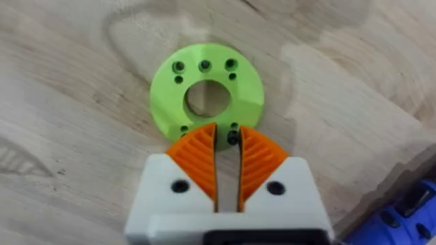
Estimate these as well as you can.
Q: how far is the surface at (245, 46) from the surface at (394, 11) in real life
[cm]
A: 11.5 cm
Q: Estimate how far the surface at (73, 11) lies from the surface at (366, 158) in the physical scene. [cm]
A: 27.6 cm
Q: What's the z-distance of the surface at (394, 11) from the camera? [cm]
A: 18.7 cm
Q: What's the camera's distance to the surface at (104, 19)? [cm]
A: 17.9 cm
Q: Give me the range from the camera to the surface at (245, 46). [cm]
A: 19.1 cm
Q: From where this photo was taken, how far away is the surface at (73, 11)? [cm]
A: 17.5 cm
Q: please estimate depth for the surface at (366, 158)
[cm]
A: 23.8 cm
